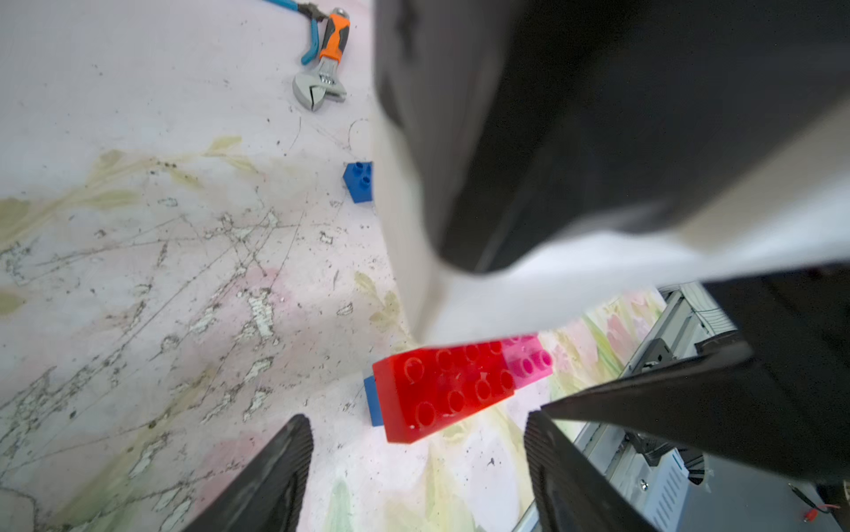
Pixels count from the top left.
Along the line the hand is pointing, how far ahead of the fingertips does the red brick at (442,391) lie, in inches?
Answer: 1.1 inches
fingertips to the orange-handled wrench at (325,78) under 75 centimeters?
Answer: yes
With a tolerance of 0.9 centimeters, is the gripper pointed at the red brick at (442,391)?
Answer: no
